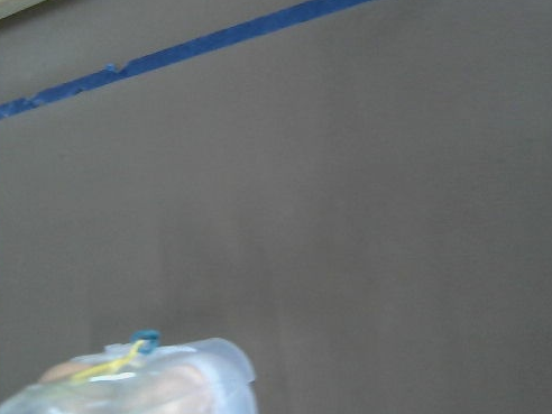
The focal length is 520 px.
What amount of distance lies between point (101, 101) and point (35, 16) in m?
0.09

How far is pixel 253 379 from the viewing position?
0.26m

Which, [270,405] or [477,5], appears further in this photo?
[270,405]

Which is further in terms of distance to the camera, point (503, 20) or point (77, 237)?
point (77, 237)

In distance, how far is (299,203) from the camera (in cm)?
25.8

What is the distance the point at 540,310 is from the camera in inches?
8.10

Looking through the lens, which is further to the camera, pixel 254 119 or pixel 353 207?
pixel 254 119

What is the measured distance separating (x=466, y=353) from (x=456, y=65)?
12.5 cm

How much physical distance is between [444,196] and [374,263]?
0.144ft

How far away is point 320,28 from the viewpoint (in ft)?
0.84

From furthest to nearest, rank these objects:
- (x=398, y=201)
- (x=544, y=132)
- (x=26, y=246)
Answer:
(x=26, y=246) > (x=398, y=201) > (x=544, y=132)

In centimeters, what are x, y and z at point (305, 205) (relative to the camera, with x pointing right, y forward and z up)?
(1.5, 25.6, 0.1)

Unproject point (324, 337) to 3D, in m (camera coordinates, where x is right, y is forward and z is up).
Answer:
(0.023, 0.248, -0.062)

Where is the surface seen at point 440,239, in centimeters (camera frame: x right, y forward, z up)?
(7.2, 22.5, -1.4)

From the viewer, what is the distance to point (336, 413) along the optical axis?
0.796 ft

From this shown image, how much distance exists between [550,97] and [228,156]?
0.511 ft

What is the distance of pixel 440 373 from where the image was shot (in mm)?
222

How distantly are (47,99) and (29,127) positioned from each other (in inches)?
0.94

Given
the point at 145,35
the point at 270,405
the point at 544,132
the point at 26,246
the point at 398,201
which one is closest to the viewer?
the point at 544,132

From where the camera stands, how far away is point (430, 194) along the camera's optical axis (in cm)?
22.8

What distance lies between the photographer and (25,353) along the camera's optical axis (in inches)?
13.53

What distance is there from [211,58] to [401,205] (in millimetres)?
134

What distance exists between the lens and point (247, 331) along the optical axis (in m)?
0.27
